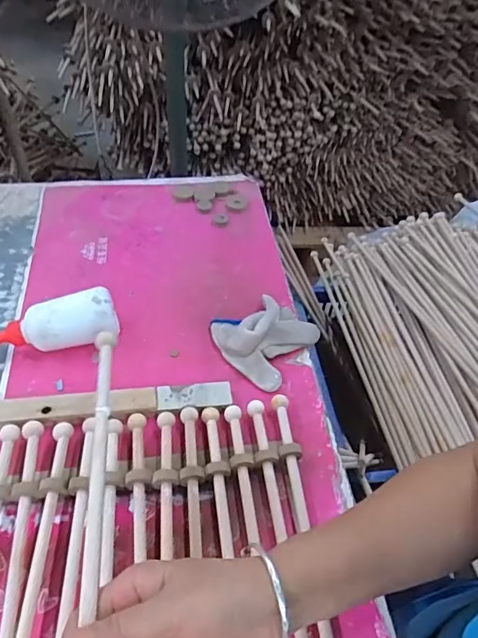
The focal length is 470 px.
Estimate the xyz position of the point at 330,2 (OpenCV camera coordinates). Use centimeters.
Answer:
(23.3, -79.0, 122.3)

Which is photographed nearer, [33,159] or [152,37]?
[152,37]

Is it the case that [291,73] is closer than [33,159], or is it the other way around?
[291,73]

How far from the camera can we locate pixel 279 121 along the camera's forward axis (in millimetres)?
1407

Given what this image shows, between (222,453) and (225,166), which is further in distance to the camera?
(225,166)

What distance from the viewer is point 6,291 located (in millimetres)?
642

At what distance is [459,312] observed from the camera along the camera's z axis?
0.898m

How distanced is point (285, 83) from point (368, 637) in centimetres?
133.7

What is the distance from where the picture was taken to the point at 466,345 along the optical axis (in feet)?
2.804

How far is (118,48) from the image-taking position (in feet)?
4.240

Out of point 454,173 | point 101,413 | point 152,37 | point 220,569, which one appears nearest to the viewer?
point 220,569

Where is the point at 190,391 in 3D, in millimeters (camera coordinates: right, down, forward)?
(-54, 82, 529)

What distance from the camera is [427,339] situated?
0.886 metres

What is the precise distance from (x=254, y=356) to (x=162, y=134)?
1063 millimetres

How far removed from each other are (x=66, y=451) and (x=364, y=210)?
1.372 meters

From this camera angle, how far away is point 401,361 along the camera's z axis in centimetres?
86.8

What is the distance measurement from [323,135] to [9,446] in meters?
1.295

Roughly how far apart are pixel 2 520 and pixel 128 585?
0.199m

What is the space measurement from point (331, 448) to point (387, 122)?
1.229 meters

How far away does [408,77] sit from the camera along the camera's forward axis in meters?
1.367

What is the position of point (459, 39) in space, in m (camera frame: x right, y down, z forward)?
(0.603, -0.758, 1.304)

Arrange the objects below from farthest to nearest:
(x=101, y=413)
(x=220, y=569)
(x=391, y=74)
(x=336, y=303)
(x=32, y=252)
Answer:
(x=391, y=74)
(x=336, y=303)
(x=32, y=252)
(x=101, y=413)
(x=220, y=569)

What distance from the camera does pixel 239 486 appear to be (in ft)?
1.509
